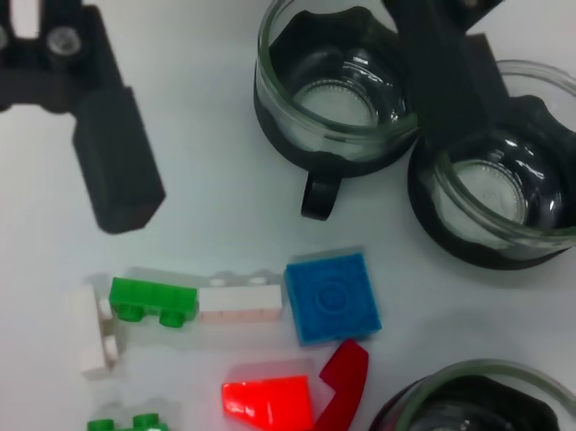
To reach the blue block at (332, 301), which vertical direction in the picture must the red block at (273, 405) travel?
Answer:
up
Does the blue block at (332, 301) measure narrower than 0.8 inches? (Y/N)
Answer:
N
